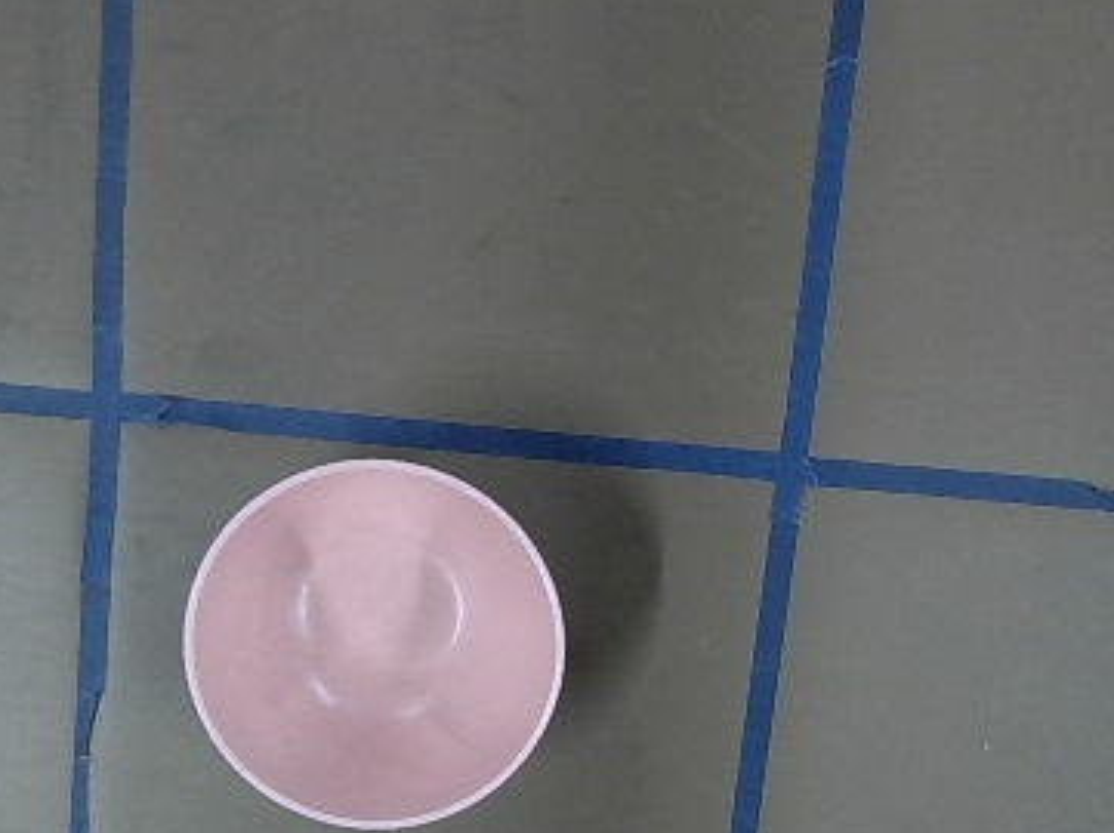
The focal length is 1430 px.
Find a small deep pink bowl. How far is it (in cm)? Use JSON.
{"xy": [371, 630], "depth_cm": 50.4}
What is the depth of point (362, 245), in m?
0.482
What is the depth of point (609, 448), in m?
0.497
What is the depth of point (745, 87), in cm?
47.4
